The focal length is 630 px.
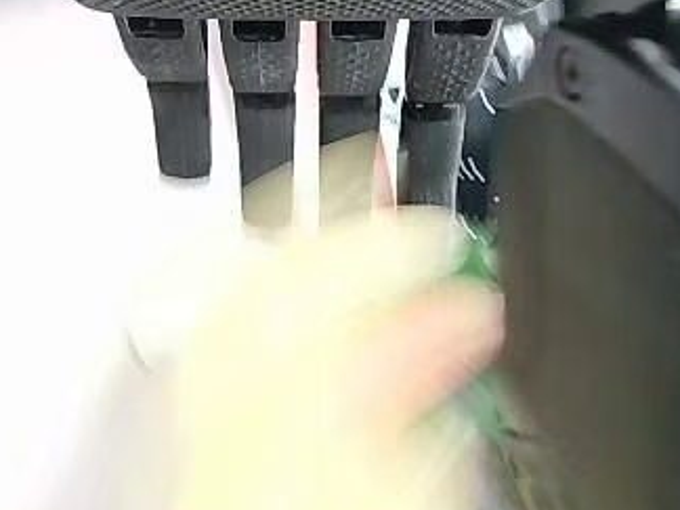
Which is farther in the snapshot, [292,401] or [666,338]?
[292,401]

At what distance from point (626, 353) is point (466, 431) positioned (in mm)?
69

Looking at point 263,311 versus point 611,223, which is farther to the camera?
point 263,311

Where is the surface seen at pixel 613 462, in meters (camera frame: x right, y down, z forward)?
(0.029, 0.022, 0.073)

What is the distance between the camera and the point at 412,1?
7.6cm

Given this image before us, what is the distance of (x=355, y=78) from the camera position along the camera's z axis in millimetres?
129

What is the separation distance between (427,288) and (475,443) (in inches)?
1.37

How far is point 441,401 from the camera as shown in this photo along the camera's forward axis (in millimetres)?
127

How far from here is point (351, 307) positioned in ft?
0.439

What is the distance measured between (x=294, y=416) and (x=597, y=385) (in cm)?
7.8

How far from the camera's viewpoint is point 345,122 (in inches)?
5.59

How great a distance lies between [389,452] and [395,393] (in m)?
0.014

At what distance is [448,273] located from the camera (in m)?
0.122

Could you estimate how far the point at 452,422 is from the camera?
130 mm

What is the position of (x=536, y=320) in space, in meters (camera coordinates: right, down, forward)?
(0.025, 0.008, 0.083)

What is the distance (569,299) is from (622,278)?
0.011 metres

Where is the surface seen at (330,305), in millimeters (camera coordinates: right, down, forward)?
(-2, 10, 136)

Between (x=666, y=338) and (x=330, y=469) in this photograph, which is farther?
(x=330, y=469)

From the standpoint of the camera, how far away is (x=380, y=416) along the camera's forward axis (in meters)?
0.132

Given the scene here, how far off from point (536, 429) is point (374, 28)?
0.071 metres

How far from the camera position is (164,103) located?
135 mm
